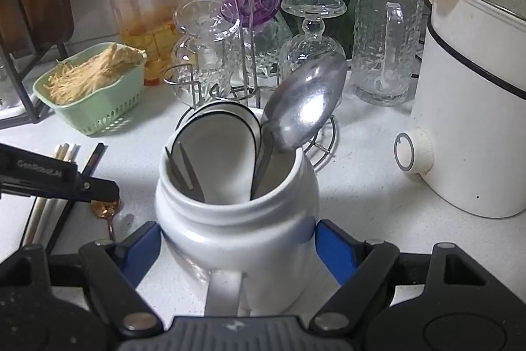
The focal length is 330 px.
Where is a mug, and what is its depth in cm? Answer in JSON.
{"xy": [252, 253], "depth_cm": 12.0}
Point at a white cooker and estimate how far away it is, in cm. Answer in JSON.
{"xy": [497, 113], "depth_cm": 16.9}
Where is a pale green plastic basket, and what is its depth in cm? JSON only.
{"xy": [98, 111], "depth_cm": 34.8}
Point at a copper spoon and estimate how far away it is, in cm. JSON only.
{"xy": [103, 209], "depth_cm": 28.5}
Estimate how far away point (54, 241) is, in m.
0.262
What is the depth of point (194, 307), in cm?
21.4
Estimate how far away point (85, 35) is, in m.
0.505
